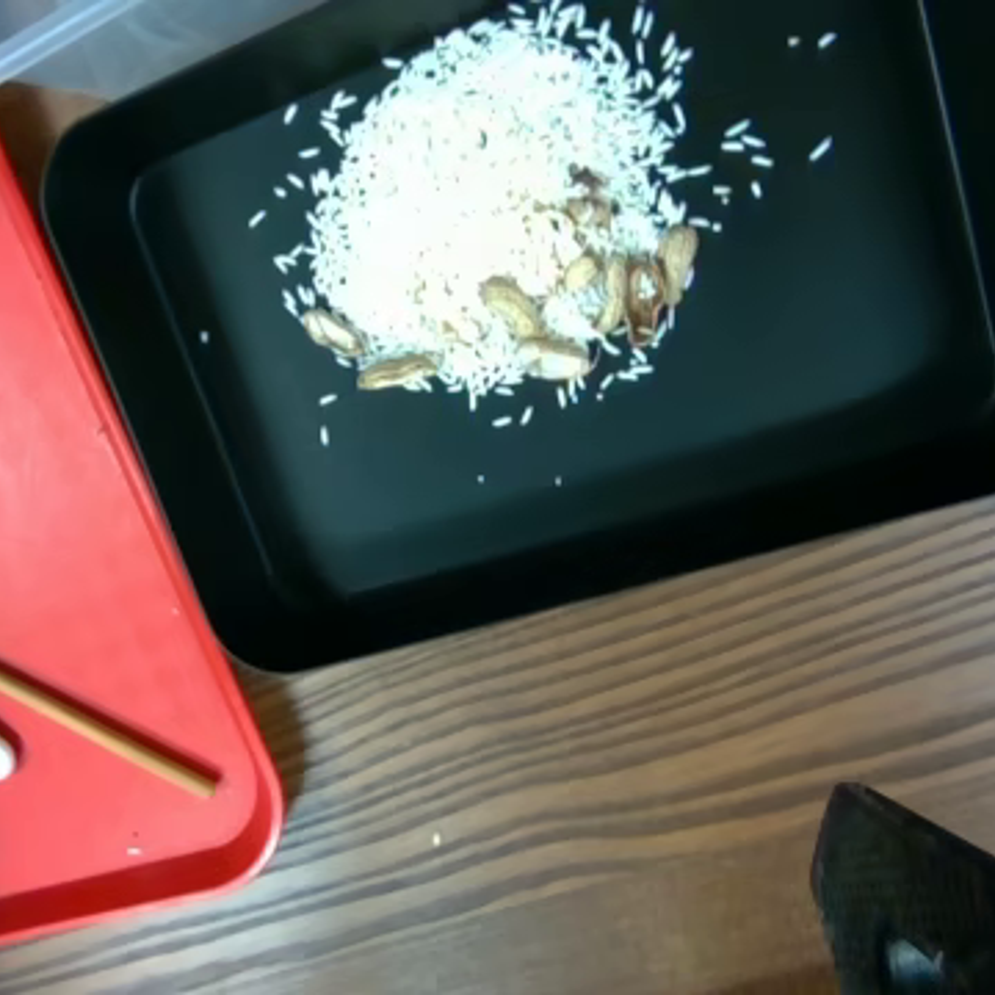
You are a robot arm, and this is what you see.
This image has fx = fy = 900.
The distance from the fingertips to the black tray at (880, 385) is 0.248m.
